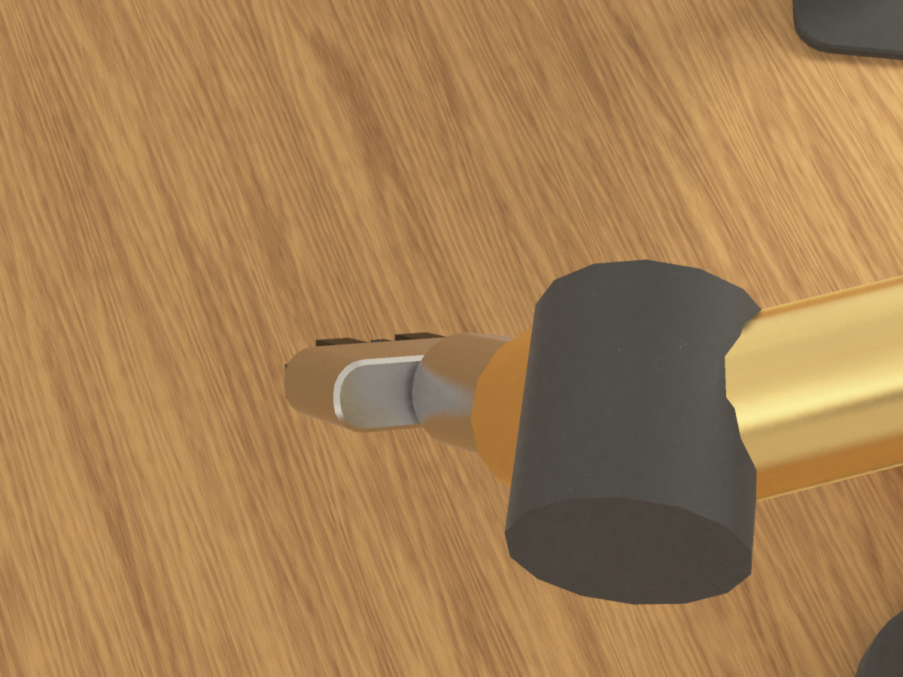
### Check which of the point at (876,312) and the point at (902,634) is farther from the camera.
The point at (902,634)

### Is the point at (876,637) nearer to the point the photo was taken from than the point at (825,34)? Yes or no?
Yes

### How far is the point at (198,560) from me, looking through this camera, in m?
1.28 m

### How far is the point at (719,273) from me, looking through this camera, in m?
1.42 m

### What's the distance from my viewpoint to the point at (823,313), in m?
0.76 m

